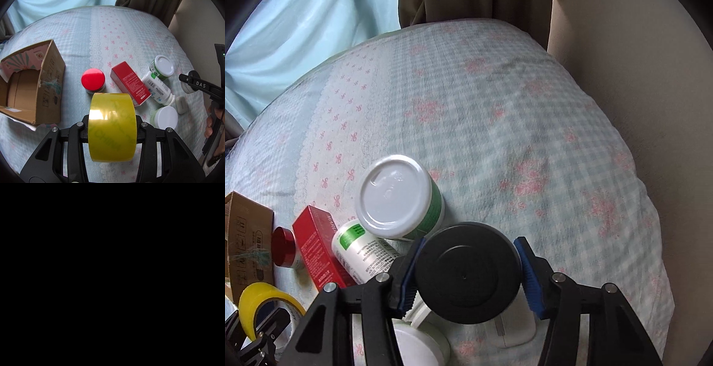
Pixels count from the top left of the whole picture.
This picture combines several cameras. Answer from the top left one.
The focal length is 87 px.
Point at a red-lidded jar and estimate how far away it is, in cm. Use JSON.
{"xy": [93, 81], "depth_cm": 17.9}
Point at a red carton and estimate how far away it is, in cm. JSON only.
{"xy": [130, 86], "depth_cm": 18.5}
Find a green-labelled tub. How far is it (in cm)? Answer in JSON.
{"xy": [163, 69], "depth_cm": 19.7}
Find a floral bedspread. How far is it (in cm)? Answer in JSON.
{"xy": [112, 35], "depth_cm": 28.1}
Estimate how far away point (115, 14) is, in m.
0.351
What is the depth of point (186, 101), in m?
0.224
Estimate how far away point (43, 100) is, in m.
0.111
